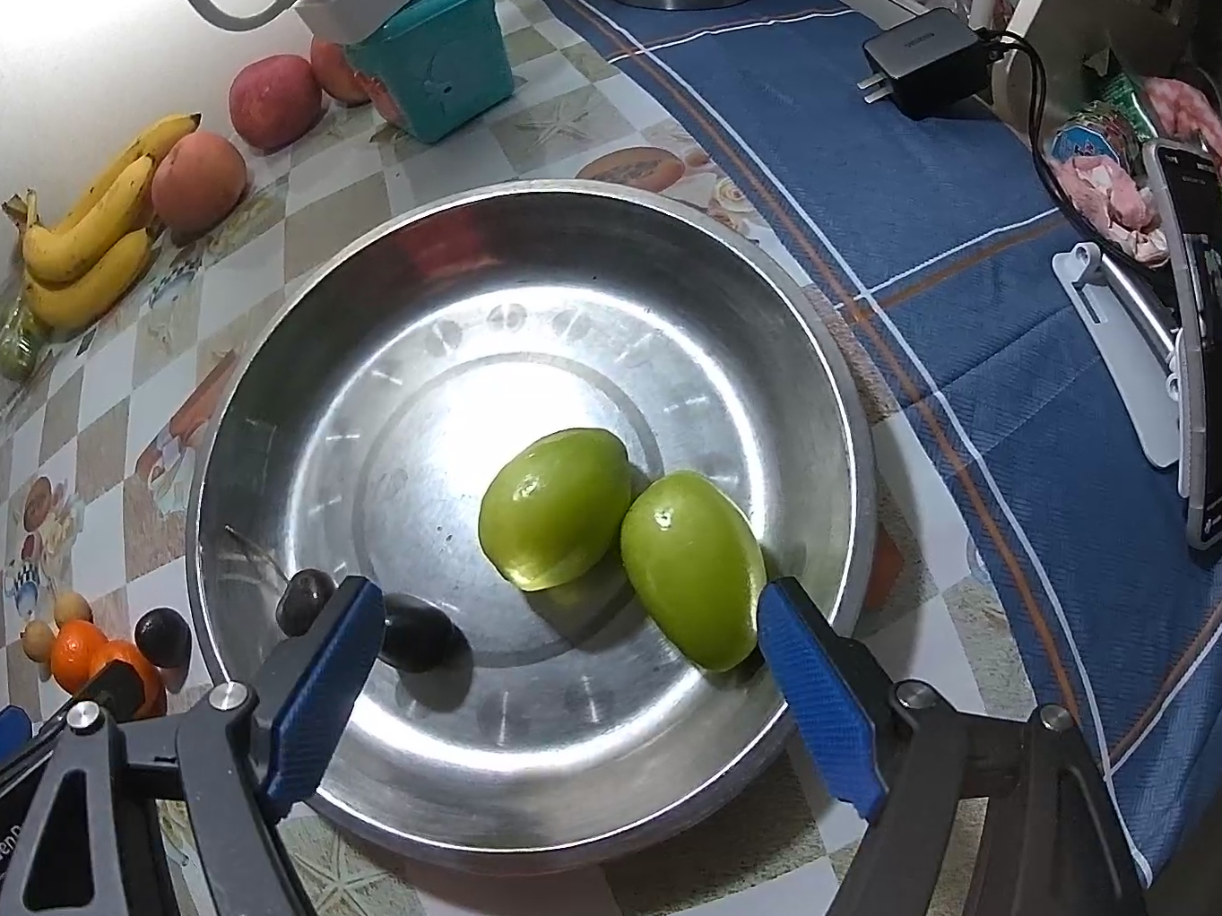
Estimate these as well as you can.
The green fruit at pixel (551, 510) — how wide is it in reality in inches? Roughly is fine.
2 in.

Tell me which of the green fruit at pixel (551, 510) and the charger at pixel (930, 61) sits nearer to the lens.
The green fruit.

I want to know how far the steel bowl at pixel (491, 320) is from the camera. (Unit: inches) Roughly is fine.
9 in.

